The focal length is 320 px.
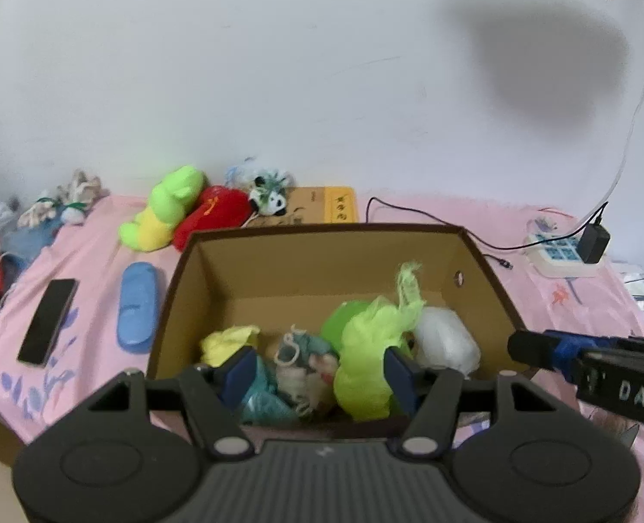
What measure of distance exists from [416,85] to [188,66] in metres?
0.400

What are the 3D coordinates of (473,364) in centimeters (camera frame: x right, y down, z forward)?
(16.8, 11.3, 31.5)

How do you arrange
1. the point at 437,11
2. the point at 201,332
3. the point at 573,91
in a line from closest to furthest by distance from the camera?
the point at 201,332
the point at 437,11
the point at 573,91

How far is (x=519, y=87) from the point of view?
460 millimetres

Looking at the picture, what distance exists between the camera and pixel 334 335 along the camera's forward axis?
30.7 cm

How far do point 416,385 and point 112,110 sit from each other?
2.262ft

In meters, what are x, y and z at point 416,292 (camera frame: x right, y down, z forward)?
(0.077, 0.025, 0.254)

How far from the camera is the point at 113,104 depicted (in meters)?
0.481

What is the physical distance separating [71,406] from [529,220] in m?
0.862

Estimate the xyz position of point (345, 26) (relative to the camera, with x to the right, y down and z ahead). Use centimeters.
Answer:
(3.6, -38.3, 42.1)

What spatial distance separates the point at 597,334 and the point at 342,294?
42.2cm

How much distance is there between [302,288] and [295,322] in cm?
4.7

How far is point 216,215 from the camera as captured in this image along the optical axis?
0.487m

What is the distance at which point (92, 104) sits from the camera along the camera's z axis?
47.1 centimetres

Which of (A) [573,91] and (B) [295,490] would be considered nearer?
(B) [295,490]

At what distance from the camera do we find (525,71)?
1.428 ft

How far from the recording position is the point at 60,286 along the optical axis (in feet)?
1.352

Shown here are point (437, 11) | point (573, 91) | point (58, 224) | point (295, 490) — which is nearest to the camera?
point (295, 490)

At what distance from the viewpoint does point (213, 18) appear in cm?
40.0

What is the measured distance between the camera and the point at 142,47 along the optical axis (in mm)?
416

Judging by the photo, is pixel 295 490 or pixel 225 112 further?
pixel 225 112

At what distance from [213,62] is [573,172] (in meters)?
0.792
